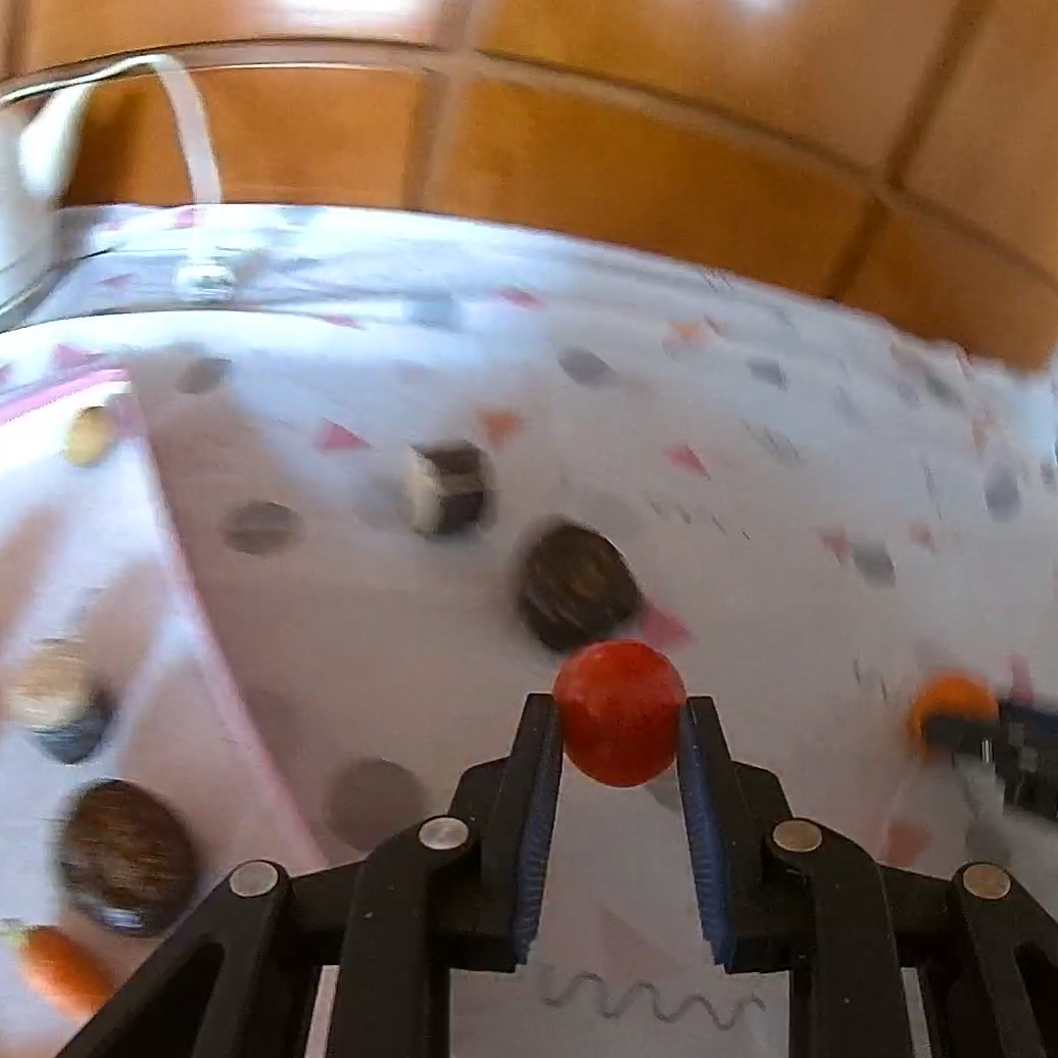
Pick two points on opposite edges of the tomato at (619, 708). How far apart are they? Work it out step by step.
Physical size ≈ 3.0 cm
Endpoints: (619, 641), (619, 786)
Size in the image = 786 − 641 = 145 px
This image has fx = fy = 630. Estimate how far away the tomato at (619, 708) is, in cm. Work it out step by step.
Distance from the camera = focal length × physical size / size in the image = 630 × 3.0 / 145 = 13.0 cm
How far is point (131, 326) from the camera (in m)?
0.254
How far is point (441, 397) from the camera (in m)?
0.314
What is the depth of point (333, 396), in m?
0.287
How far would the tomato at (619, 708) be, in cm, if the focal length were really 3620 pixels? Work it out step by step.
Distance from the camera = focal length × physical size / size in the image = 3620 × 3.0 / 145 = 74.9 cm
